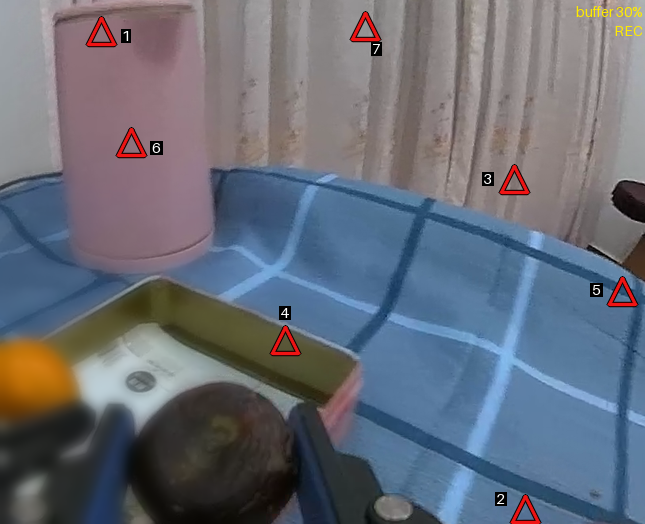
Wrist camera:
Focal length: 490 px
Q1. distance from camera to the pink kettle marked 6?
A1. About 0.346 metres

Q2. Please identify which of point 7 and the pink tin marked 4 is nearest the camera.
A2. The pink tin marked 4

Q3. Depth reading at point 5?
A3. About 0.350 metres

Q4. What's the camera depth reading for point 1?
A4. About 0.300 metres

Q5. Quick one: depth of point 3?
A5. About 1.807 metres

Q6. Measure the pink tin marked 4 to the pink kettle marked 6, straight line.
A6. About 0.202 metres

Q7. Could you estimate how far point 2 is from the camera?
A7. About 0.222 metres

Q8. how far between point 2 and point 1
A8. About 0.409 metres

